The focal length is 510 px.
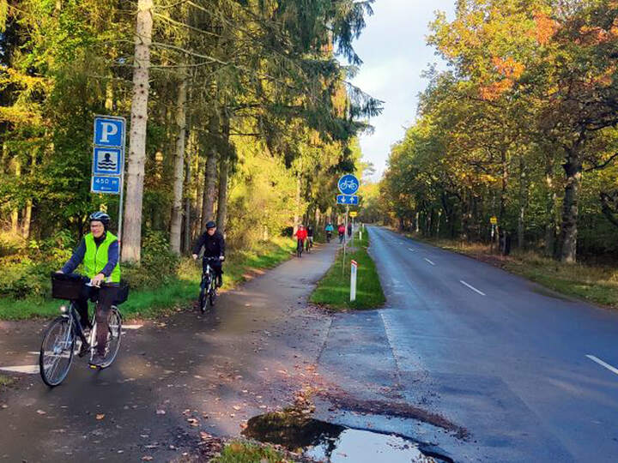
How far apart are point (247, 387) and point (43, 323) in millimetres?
4575

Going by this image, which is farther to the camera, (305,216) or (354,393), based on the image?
(305,216)

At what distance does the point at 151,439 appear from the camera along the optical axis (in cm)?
436

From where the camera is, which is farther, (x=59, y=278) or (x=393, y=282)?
(x=393, y=282)

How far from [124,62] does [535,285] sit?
1663 centimetres

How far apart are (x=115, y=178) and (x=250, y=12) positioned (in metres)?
5.94

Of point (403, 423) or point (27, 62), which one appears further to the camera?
point (27, 62)

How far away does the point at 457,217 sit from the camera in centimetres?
6328

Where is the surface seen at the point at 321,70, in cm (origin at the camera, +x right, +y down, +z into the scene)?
(33, -424, 1356)

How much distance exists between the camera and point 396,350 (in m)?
8.50

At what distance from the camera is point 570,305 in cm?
1480

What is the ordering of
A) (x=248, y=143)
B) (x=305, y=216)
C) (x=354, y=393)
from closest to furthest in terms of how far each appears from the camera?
1. (x=354, y=393)
2. (x=248, y=143)
3. (x=305, y=216)

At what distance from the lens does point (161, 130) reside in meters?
15.4

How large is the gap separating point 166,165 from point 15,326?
30.7 ft

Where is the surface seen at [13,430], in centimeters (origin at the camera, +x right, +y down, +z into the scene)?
(-251, 169, 437)

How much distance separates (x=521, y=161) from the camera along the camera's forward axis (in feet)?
106

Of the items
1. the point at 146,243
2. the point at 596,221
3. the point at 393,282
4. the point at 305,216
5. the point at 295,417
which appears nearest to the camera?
the point at 295,417

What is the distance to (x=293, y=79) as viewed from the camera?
490 inches

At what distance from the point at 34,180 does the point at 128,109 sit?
469 cm

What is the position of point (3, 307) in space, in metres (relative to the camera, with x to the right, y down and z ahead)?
(-5.42, 1.35, 9.14)

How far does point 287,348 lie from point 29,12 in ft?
51.5

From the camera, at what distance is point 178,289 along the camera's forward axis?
12.1 m

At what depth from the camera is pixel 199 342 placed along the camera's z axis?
8164mm
